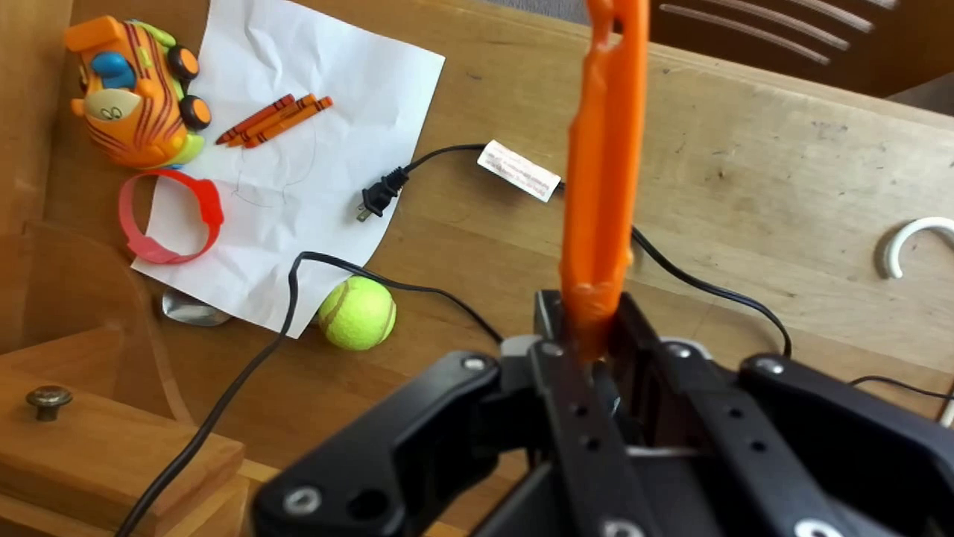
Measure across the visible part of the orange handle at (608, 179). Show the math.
Physical span ≈ 1.7 cm
Opposite edges: (567, 176), (636, 182)
Span in the image = √((636 - 567)² + (182 - 176)²) = 69 px
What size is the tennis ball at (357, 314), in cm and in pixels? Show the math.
Physical span ≈ 6.1 cm
Opposite edges: (326, 335), (390, 294)
Span in the image = √((390 - 326)² + (335 - 294)²) = 76 px
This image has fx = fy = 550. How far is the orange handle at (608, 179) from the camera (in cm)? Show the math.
Distance from the camera = focal length × physical span / span in the image = 550 × 1.7 / 69 = 13.6 cm
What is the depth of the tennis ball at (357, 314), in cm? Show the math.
Distance from the camera = focal length × physical span / span in the image = 550 × 6.1 / 76 = 44.1 cm
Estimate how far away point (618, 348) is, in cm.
14.6
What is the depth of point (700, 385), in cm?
10.8
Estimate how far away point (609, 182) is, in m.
0.14
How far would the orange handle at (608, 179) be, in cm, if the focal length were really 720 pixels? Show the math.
Distance from the camera = focal length × physical span / span in the image = 720 × 1.7 / 69 = 17.7 cm
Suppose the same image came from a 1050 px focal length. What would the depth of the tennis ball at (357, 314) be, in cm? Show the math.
Distance from the camera = focal length × physical span / span in the image = 1050 × 6.1 / 76 = 84.3 cm
